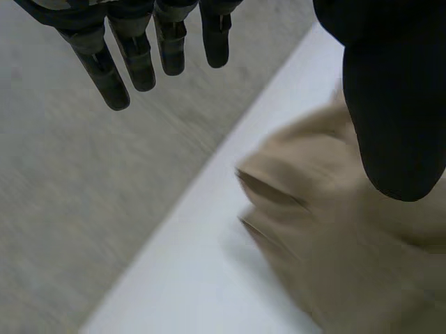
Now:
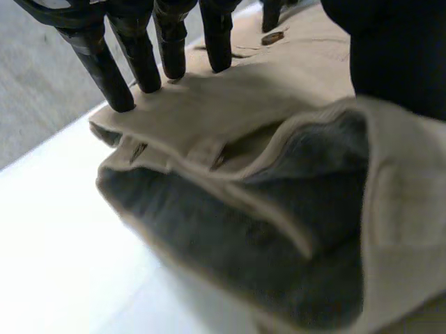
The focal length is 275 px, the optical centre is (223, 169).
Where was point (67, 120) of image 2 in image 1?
[220, 142]
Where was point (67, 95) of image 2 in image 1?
[216, 121]
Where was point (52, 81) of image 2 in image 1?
[204, 112]
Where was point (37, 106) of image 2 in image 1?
[198, 136]
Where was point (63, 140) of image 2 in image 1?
[234, 155]
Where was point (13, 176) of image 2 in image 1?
[207, 192]
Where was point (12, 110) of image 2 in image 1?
[183, 145]
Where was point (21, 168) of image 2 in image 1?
[209, 185]
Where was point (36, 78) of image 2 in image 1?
[193, 114]
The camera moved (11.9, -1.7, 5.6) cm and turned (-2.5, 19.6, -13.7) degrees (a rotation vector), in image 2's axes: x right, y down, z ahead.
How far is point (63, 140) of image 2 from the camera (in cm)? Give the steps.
Match in image 1: (234, 155)
Lens distortion: small
Corrected for the turn = (234, 155) rotated by (2.5, -19.6, 13.7) degrees = (143, 134)
Disparity in x = 143 − 63 = 80 px
Pixels from centre = 143 − 223 = -80 px
Depth = (focal length × move right − pixels from centre × move ahead) / disparity = (275 × 11.9 − (-80) × 5.6) / 80 = (3272.5 − (-448)) / 80 = 3720.5 / 80 = 46.5 cm
